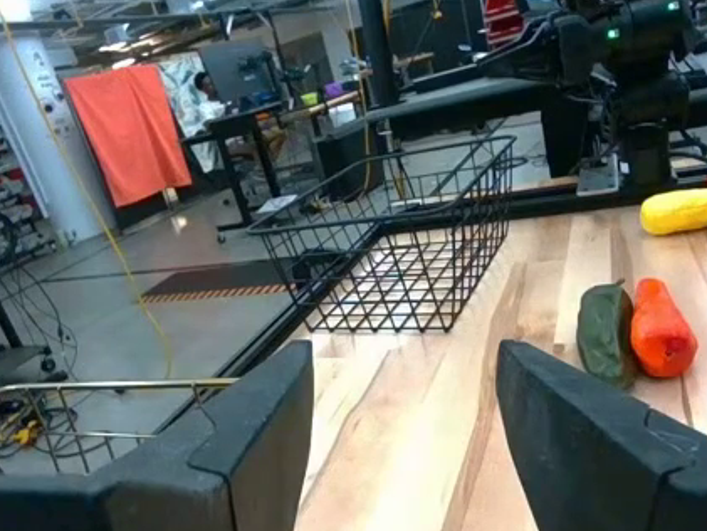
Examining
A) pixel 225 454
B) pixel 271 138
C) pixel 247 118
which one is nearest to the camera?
pixel 225 454

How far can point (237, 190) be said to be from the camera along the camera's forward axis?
4.523m

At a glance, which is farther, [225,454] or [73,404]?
[73,404]

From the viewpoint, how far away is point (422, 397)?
1.378 ft

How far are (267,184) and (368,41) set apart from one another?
372.0cm

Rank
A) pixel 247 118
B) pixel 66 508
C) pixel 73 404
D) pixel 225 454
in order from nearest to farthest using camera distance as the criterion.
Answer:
1. pixel 66 508
2. pixel 225 454
3. pixel 73 404
4. pixel 247 118

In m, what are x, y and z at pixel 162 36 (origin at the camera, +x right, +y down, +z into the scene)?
(-2.006, -2.400, 5.686)

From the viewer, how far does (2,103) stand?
5.432 metres

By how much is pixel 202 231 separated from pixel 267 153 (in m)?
1.030

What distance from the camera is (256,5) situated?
5.382 m

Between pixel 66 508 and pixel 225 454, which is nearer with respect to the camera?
pixel 66 508

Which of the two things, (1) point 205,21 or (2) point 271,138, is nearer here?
(2) point 271,138

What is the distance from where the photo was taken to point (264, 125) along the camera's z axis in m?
4.551

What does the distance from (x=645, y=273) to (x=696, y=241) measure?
3.17 inches

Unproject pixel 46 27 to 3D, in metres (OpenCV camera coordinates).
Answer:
(-3.072, -2.374, 5.412)

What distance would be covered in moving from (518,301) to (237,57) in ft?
13.449

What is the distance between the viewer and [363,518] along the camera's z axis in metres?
0.322

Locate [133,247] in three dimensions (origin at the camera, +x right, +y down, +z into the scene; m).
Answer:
(-2.094, -0.167, 5.180)

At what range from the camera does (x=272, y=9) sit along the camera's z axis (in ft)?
17.598

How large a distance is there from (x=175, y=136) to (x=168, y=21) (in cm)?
121.0

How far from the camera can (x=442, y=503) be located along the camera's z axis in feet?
1.040

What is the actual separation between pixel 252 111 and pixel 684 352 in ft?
13.656

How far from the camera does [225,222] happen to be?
16.177 ft
